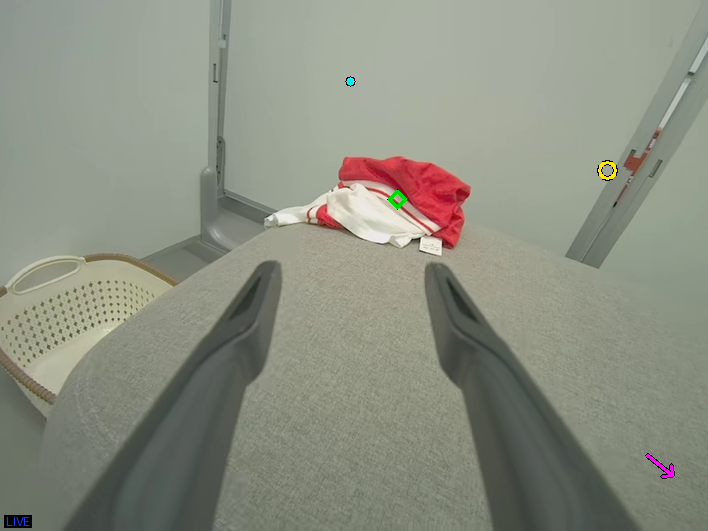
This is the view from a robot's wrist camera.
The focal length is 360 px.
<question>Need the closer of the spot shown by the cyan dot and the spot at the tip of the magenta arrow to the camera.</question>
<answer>The spot at the tip of the magenta arrow.</answer>
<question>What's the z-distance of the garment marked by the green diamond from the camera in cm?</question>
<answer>43.3 centimeters.</answer>
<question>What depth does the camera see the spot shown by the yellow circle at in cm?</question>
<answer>70.6 centimeters.</answer>
